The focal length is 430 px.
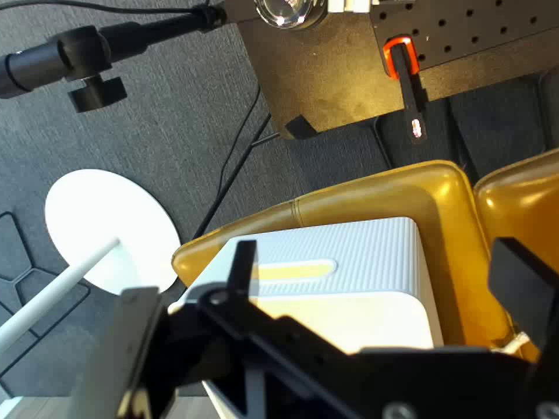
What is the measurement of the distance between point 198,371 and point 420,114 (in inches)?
14.62

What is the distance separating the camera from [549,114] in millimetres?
1061

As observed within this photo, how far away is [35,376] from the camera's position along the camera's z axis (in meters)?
2.533

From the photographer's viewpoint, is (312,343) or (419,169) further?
(419,169)

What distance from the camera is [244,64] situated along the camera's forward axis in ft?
4.254

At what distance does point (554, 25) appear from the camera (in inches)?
15.52

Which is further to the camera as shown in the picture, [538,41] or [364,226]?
[364,226]

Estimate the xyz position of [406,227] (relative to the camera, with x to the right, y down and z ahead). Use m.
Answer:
(0.152, 0.021, 0.502)

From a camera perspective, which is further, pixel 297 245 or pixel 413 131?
pixel 297 245

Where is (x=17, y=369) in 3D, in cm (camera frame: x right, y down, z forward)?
(-151.6, 93.3, 255.7)

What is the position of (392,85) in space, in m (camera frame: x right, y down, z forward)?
(0.123, -0.135, 0.459)

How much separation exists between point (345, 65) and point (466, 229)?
24.5 cm

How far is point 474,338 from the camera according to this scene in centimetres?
58.5

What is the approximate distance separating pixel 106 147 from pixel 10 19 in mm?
502

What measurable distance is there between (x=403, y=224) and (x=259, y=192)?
0.982 m

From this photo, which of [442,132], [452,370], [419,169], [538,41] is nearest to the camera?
[452,370]

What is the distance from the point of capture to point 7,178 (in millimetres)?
1837

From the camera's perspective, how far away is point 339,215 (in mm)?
576

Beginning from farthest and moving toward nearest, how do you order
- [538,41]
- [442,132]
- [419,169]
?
[442,132] → [419,169] → [538,41]

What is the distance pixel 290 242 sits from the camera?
1.847ft

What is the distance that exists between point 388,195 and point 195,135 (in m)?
1.053

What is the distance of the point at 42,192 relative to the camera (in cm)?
181.4

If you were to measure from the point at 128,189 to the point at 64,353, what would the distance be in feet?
3.971
